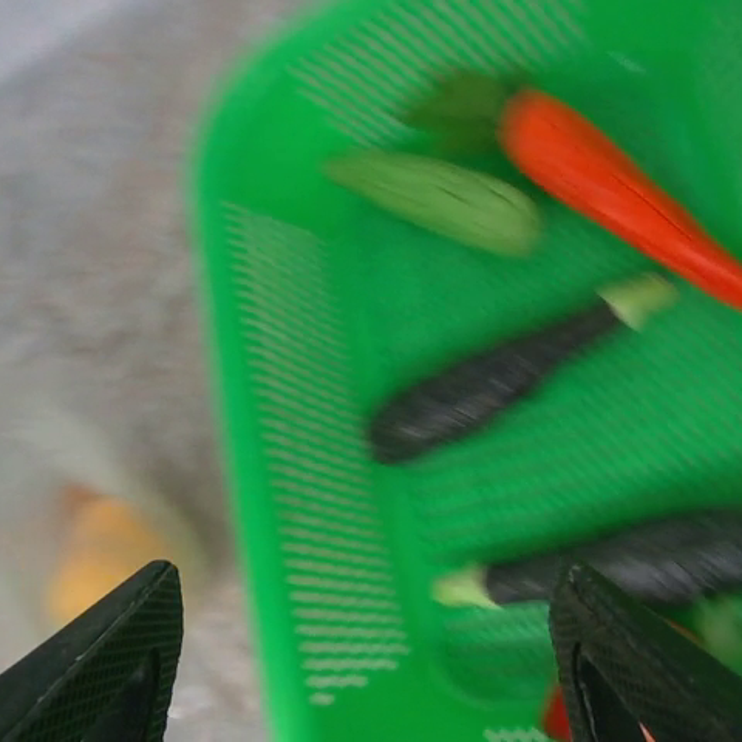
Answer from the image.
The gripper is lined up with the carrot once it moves 4.7 inches right and 1.2 inches up.
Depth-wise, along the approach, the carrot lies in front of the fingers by 8.3 inches.
